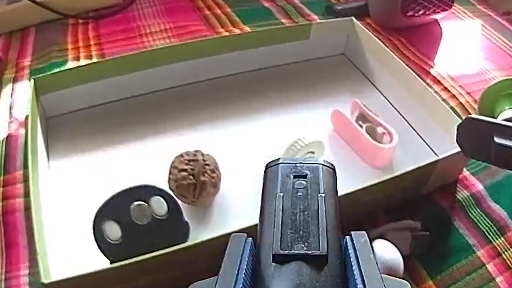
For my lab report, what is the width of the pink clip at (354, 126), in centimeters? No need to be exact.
From the image, the width of the pink clip at (354, 126) is estimated at 3 centimeters.
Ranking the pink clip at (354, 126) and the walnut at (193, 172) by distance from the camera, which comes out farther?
Between the pink clip at (354, 126) and the walnut at (193, 172), the greater distance from the camera belongs to the pink clip.
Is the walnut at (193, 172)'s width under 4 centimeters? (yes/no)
yes
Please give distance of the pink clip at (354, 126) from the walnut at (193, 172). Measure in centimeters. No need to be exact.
The distance separating the pink clip at (354, 126) and the walnut at (193, 172) is roughly 10 centimeters.
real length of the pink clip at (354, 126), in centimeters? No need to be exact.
The overall length of the pink clip at (354, 126) works out to 4 centimeters.
